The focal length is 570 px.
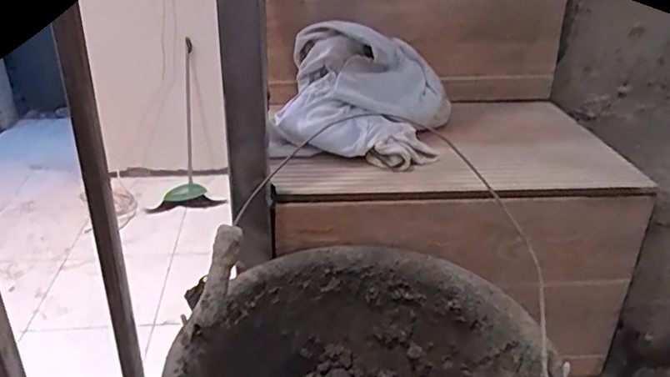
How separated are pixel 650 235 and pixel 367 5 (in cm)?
41.1

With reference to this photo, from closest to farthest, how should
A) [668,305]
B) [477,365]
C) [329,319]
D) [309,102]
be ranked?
[477,365] < [329,319] < [309,102] < [668,305]

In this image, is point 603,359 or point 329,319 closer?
point 329,319

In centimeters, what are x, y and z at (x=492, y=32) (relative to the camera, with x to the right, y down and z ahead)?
(18.3, -18.2, 66.9)

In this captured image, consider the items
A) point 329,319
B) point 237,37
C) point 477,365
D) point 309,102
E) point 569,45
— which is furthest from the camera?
point 569,45

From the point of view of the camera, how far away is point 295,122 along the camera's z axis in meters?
0.568

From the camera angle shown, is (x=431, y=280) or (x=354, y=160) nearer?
(x=431, y=280)

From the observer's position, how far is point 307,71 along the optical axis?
0.656 meters

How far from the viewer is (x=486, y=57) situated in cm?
62.9

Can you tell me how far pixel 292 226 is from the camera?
522 millimetres

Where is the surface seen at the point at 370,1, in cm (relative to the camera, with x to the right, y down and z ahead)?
(4.3, -22.6, 69.3)

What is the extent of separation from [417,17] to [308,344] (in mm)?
401

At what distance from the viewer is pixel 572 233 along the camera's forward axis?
56.2 centimetres

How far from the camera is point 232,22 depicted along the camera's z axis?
0.430m

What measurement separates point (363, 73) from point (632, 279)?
359 millimetres

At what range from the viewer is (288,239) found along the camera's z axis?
0.527 metres

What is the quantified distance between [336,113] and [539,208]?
221mm

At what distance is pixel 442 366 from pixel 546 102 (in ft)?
1.363

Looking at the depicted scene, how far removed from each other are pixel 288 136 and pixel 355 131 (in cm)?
6.7

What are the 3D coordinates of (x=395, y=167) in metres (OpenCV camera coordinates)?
(0.058, -0.020, 0.550)

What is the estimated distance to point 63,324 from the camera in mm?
2368

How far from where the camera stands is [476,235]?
21.35 inches

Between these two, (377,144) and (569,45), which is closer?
(377,144)
